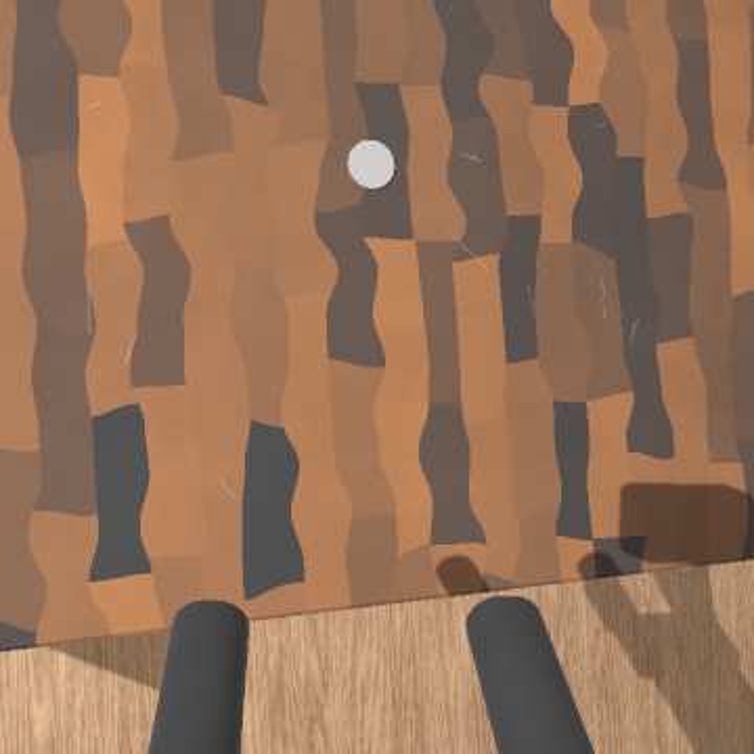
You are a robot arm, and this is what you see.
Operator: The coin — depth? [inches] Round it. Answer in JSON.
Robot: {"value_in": 15}
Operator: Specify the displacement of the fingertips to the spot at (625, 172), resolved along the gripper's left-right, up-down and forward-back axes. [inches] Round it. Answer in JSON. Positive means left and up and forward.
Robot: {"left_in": -6, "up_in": 1, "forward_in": 11}
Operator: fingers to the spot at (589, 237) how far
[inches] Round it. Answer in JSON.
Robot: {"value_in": 12}
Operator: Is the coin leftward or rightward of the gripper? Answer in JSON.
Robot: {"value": "right"}
